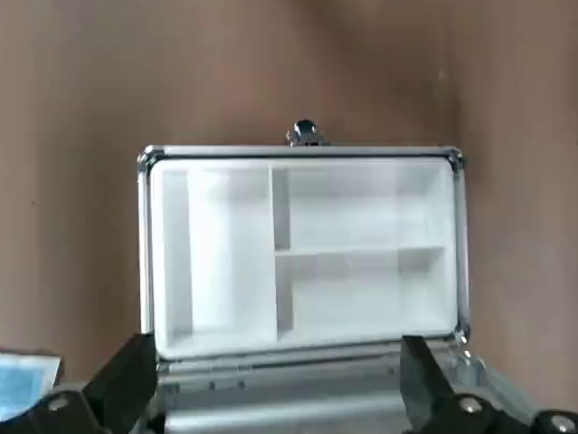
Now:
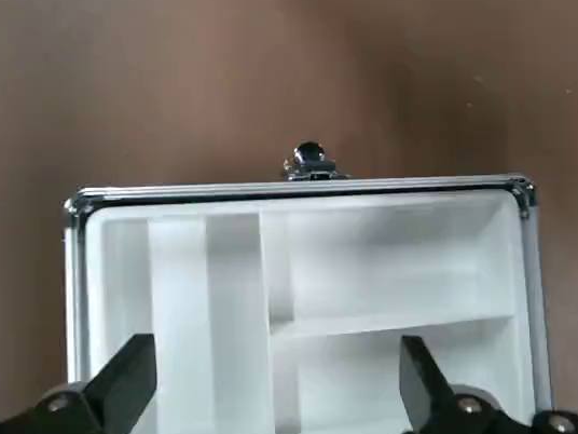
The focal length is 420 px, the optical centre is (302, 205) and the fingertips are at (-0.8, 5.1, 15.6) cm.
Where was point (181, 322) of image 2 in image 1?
[211, 244]
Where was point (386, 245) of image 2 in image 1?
[358, 193]
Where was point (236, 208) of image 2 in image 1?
[253, 164]
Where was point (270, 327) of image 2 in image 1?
[274, 250]
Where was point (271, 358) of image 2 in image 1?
[275, 273]
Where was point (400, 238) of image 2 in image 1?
[368, 188]
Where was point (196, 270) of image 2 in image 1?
[223, 209]
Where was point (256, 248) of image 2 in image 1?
[265, 192]
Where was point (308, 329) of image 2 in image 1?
[302, 253]
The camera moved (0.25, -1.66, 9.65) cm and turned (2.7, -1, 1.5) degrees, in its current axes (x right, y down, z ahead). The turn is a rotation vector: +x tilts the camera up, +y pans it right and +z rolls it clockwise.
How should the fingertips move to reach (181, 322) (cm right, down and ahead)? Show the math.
Same point in image 1: (211, 244)
Lens distortion: small
With the camera's turn undone = (211, 244) rotated by (-2.7, 1, -1.5) degrees = (219, 266)
Disparity in y = 266 - 322 = -56 px
Pixels from centre = 266 - 205 = 61 px
Depth = (focal length * move down - pixels from centre * move ahead) / disparity = (420 * (-1.66) - 61 * 9.65) / (-56) = (-697.2 - 588.65) / (-56) = -1285.85 / (-56) = 23.0 cm
Right of the camera = (x - centre x) * depth / focal length = (181 - 302) * 23.0 / 420 = -6.6 cm
Down from the camera = (y - centre y) * depth / focal length = (322 - 205) * 23.0 / 420 = 6.4 cm
From the fingertips = (right, down, depth) - fingertips = (-6.6, 6.4, 23.0) - (-0.8, 5.1, 15.6) = (-5.8, 1.3, 7.4) cm
Between the fingers? no
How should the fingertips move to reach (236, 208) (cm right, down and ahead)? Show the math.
Same point in image 1: (253, 164)
Lens distortion: small
With the camera's turn undone = (253, 164) rotated by (-2.7, 1, -1.5) degrees = (260, 185)
Disparity in x = 260 - 236 = 24 px
Pixels from centre = 260 - 302 = -42 px
Depth = (focal length * move right - pixels from centre * move ahead) / disparity = (420 * 0.25 - (-42) * 9.65) / 24 = (105 - (-405.3)) / 24 = 510.3 / 24 = 21.3 cm
Right of the camera = (x - centre x) * depth / focal length = (236 - 302) * 21.3 / 420 = -3.3 cm
Down from the camera = (y - centre y) * depth / focal length = (208 - 205) * 21.3 / 420 = 0.2 cm
From the fingertips = (right, down, depth) - fingertips = (-3.3, 0.2, 21.3) - (-0.8, 5.1, 15.6) = (-2.5, -4.9, 5.7) cm
Between the fingers? no
